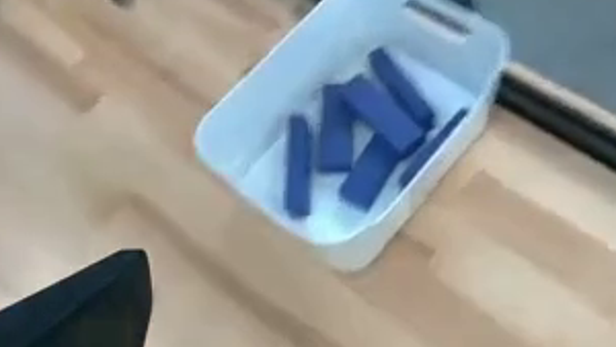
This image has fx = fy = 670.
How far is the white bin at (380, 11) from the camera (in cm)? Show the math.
Real span ~ 20.4 cm
Opposite edges: (266, 215), (446, 1)
Span in pixels = sqrt((446 - 266)**2 + (215 - 1)**2) = 280 px
Depth = focal length * real span / span in pixels = 670 * 20.4 / 280 = 48.8 cm
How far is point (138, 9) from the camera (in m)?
0.627
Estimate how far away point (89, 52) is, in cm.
60.9
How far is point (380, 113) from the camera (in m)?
0.493
